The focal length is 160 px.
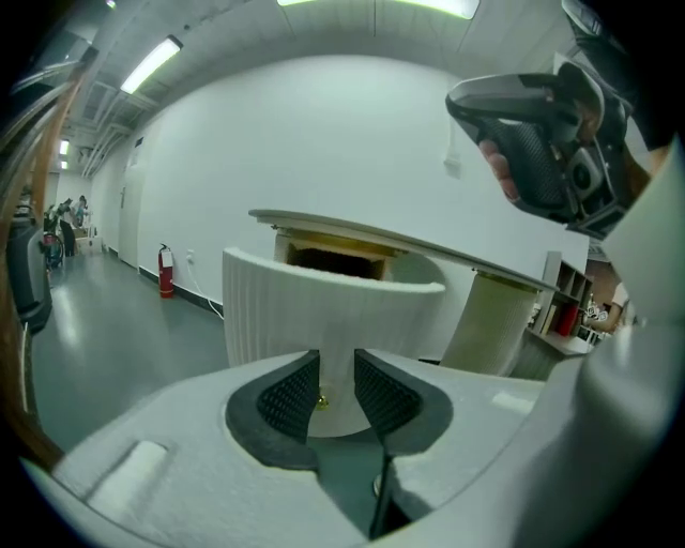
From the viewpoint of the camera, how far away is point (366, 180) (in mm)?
830

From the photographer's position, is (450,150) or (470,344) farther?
(450,150)

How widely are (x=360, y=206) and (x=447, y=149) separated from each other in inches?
25.92

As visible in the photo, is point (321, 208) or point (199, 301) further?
point (199, 301)

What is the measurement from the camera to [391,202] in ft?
2.77

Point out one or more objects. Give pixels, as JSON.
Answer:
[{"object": "knob", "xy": [322, 402]}]

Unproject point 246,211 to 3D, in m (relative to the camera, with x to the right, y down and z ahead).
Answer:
(-0.636, -0.414, 0.946)

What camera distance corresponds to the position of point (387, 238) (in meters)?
0.28

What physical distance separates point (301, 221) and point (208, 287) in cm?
128.5

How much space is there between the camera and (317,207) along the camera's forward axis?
895 mm

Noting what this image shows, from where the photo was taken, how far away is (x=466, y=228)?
0.81m

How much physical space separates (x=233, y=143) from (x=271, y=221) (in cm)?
119.7

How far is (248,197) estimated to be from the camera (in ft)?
3.04

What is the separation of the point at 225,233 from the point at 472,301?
1509mm

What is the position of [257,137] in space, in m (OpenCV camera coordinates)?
(-0.579, -0.931, 0.832)

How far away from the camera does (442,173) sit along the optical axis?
0.76 m

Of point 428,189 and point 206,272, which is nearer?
point 428,189

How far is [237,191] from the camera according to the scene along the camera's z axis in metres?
0.92
